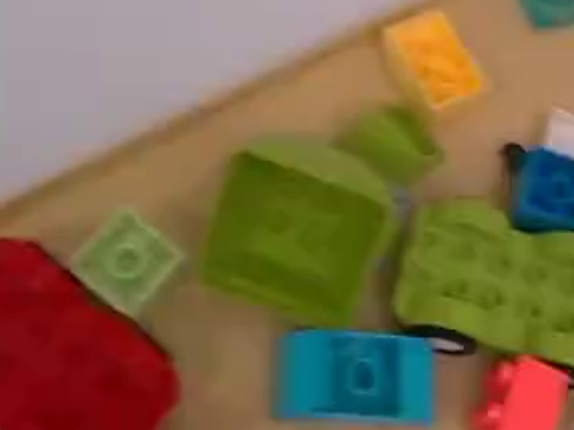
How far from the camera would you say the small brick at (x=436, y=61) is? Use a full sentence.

Measured from the camera, the small brick at (x=436, y=61) is 36 cm away.

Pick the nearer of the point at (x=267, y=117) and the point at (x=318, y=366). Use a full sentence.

Between the point at (x=318, y=366) and the point at (x=267, y=117), the nearer to the camera turns out to be the point at (x=318, y=366).

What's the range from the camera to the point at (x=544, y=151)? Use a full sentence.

From where the picture was taken, the point at (x=544, y=151) is about 34 cm away.

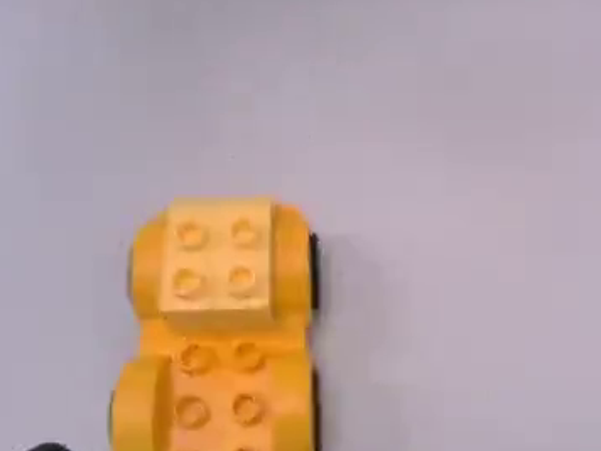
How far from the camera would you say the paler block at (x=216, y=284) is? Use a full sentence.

Measured from the camera, the paler block at (x=216, y=284) is 20 cm away.

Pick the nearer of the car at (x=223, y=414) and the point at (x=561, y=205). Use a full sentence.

Between the point at (x=561, y=205) and the car at (x=223, y=414), the nearer to the camera turns out to be the car at (x=223, y=414).

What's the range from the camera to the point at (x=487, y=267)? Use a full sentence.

From where the picture was taken, the point at (x=487, y=267) is about 24 cm away.

